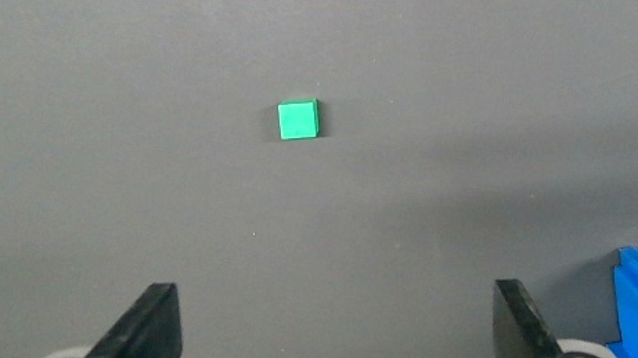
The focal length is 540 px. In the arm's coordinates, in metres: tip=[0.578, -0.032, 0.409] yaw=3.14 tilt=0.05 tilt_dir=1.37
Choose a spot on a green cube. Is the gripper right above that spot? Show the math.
Green cube: at (298, 120)
Going straight down, the gripper lands at: (366, 121)
Gap right in the picture ≈ -0.068 m
Gap up in the picture ≈ 0.007 m
Picture right, in the arm's axes = (cos(yaw), sin(yaw)) = (cos(3.14), sin(3.14)) = (-1.000, 0.002)
Picture up, in the arm's axes = (-sin(yaw), cos(yaw)) = (-0.002, -1.000)
Move = gap right · picture right + gap up · picture up = -0.068 · (-1.000, 0.002) + 0.007 · (-0.002, -1.000) = (0.068, -0.007) m
Goal = tip + move = (0.578, -0.032) + (0.068, -0.007) = (0.646, -0.039) m
Distance to move = √(0.068² + (-0.007)²) = 0.068 m
Lined up (within 0.02 m)? 0.068 ≥ 0.02, so no
